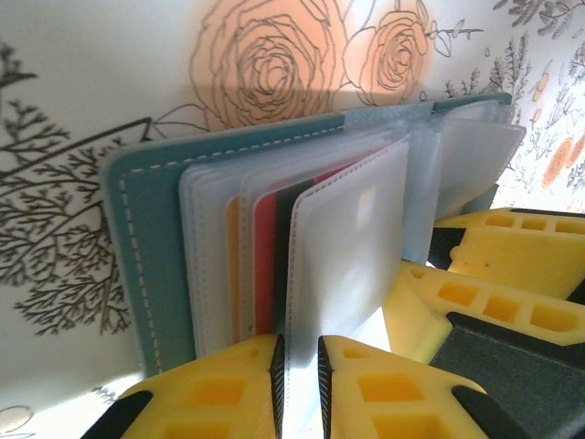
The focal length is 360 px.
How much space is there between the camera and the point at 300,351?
0.10 meters

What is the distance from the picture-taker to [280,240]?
0.08m

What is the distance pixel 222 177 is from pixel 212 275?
2.3cm

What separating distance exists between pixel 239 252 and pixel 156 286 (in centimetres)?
1.9

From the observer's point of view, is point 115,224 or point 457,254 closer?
point 115,224

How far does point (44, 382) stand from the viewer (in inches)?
2.90

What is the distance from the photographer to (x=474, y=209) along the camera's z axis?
0.16 meters

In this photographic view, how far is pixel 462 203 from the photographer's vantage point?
5.60 inches

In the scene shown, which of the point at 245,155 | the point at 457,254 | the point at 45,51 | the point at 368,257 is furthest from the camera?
the point at 457,254

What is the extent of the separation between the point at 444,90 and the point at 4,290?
0.13m

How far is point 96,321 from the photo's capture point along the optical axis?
0.247 ft

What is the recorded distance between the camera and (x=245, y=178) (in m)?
0.07

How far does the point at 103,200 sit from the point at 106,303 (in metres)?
0.02

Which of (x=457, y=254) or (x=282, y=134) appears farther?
(x=457, y=254)

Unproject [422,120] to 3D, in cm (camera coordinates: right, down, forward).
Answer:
(4.0, -3.1, 11.0)

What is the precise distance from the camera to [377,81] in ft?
0.32

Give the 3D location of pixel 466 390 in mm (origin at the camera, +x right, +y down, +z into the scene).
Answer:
(30, 30, 61)

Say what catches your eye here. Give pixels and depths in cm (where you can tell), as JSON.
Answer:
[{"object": "thin dark card", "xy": [285, 248], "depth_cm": 8.4}, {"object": "clear plastic sleeve", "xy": [347, 238]}, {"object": "orange card", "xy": [233, 275], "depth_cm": 8.0}, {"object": "teal stitched card holder", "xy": [151, 257], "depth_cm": 7.3}, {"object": "thin red card", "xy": [263, 265], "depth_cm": 8.1}]
